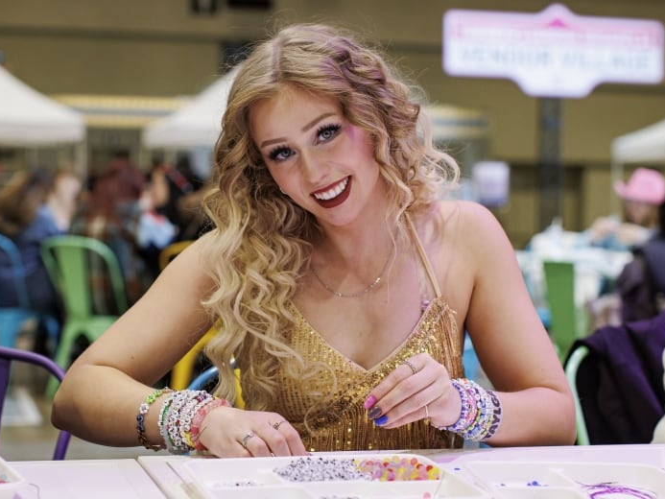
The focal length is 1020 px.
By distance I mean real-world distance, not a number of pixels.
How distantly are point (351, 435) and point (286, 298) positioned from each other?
282 mm

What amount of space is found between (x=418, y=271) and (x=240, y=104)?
475 millimetres

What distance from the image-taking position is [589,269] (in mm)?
6259

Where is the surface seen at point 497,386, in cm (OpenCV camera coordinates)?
(31, 26, 193)

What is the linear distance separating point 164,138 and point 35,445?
176 inches

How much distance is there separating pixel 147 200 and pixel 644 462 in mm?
7834

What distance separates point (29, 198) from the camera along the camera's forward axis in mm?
7042

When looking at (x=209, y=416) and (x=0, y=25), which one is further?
(x=0, y=25)

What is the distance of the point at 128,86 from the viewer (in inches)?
537

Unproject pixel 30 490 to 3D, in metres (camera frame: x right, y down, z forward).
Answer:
(-0.37, 0.29, 1.24)

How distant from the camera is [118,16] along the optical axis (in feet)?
44.2

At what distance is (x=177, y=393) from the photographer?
5.38 ft

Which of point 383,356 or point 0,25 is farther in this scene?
point 0,25

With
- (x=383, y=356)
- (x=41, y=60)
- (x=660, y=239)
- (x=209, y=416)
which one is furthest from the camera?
(x=41, y=60)

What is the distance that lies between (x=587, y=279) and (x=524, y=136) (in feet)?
29.1

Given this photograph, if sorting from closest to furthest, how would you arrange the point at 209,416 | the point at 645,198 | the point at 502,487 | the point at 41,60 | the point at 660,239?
the point at 502,487 → the point at 209,416 → the point at 660,239 → the point at 645,198 → the point at 41,60

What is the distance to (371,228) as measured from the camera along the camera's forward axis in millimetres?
2001

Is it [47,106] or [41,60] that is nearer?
[47,106]

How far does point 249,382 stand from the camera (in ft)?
6.23

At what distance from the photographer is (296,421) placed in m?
1.87

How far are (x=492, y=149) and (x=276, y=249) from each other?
13.6 meters

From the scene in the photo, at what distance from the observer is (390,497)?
116cm

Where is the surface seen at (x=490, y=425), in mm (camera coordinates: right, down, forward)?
(252, 280, 1630)
